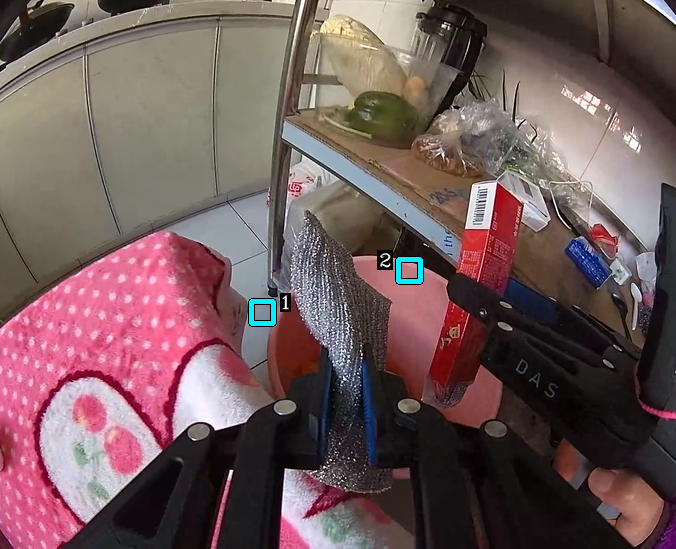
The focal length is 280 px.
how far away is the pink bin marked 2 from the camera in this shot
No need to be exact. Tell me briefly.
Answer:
31 cm or so.
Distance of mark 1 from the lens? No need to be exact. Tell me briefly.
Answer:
I'd estimate 77 cm.
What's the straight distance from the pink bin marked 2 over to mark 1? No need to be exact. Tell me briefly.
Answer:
I'd say 55 cm.
